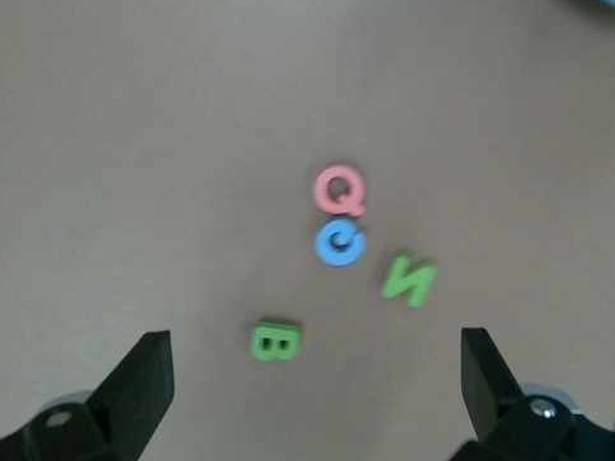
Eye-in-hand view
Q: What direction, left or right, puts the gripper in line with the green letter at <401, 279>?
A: The green letter at <401, 279>? right.
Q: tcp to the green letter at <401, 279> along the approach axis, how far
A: 171 mm more.
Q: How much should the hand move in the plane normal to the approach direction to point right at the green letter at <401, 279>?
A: The gripper should go 49 mm to the right and 43 mm down.
